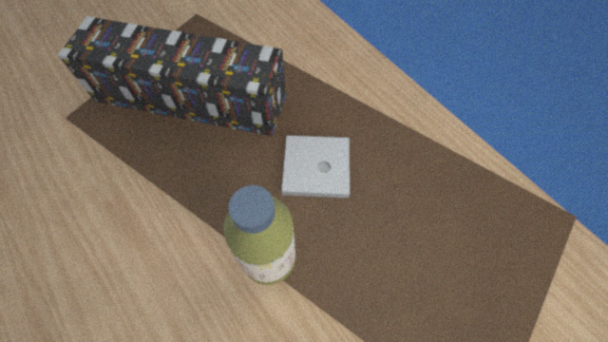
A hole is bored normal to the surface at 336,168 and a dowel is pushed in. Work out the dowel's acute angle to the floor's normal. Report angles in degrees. ~0 degrees
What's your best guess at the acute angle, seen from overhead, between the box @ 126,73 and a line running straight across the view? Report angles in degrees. ~13 degrees
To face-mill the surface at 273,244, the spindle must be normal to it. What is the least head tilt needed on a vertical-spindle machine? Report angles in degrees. ~63 degrees
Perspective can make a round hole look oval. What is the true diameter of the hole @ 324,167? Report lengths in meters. ~0.015 m
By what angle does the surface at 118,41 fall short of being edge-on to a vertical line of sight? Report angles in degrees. ~90 degrees
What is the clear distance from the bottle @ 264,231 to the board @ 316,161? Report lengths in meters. ~0.042 m
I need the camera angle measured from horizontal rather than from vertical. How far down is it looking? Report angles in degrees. ~62 degrees
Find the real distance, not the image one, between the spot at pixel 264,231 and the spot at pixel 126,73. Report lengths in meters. ~0.252 m
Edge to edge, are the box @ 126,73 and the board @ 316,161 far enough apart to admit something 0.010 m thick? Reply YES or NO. YES
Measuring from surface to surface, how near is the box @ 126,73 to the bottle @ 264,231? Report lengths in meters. ~0.116 m
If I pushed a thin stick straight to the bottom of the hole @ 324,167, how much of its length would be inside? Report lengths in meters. ~0.006 m
